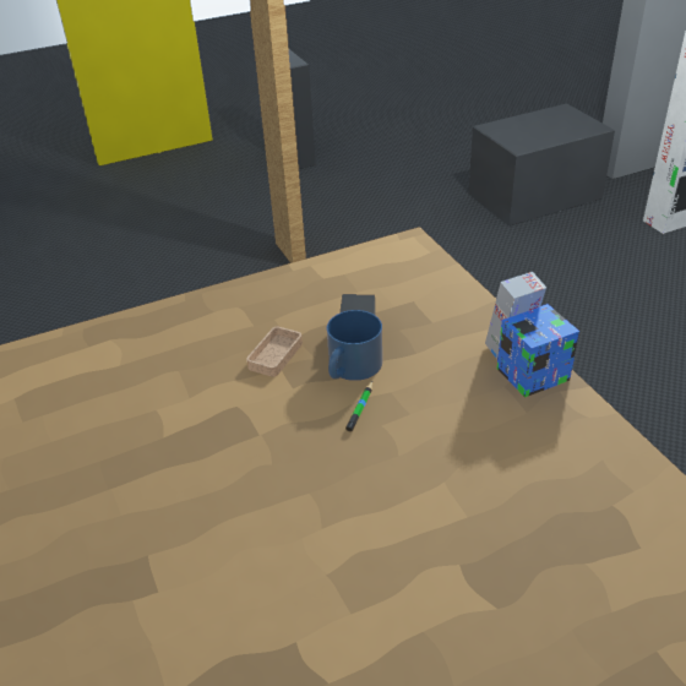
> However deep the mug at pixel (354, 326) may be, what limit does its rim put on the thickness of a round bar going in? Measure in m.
0.07
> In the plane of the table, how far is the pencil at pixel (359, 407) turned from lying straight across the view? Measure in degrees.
70
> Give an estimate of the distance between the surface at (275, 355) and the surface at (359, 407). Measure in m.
0.16
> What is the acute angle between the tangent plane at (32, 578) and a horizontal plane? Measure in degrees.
0
